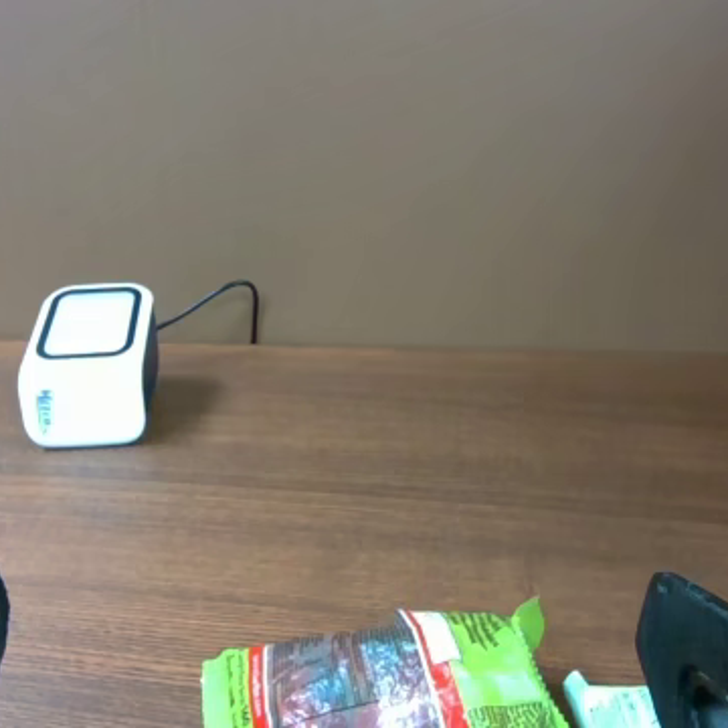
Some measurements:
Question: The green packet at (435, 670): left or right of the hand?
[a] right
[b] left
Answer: [a]

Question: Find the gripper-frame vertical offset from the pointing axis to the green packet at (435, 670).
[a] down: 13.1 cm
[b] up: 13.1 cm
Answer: [a]

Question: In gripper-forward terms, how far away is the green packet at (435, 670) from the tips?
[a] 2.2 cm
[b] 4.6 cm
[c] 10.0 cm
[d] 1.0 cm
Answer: [c]

